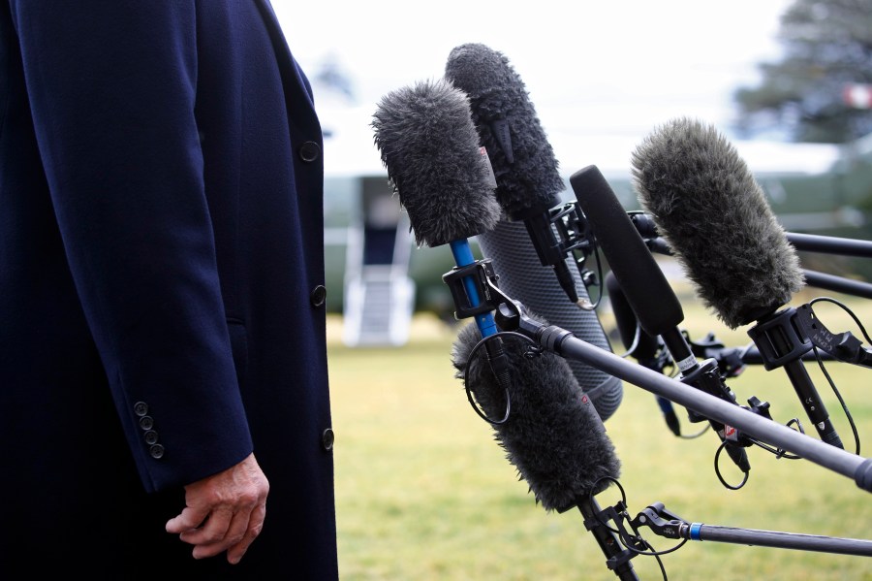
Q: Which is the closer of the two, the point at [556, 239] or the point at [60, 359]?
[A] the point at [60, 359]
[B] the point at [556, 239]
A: [A]
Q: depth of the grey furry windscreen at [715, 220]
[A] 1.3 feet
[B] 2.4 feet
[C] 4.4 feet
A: [C]
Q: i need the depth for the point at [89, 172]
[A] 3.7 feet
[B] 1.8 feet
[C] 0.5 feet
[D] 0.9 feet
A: [A]
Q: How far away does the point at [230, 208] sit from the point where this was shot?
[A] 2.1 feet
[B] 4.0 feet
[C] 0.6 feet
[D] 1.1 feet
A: [B]
